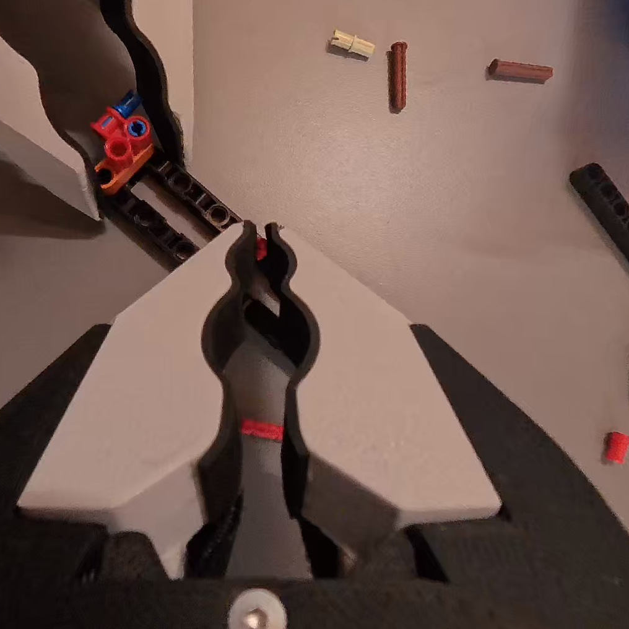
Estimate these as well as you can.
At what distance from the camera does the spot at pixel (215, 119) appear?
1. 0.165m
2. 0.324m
1
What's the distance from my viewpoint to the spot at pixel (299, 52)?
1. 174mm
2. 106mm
1
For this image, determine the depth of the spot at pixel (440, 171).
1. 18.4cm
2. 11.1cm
1
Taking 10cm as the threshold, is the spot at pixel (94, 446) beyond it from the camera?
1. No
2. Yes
1
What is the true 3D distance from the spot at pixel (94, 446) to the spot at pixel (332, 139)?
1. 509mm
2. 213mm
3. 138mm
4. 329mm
3
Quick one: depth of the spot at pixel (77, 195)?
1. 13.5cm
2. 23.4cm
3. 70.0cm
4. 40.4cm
1
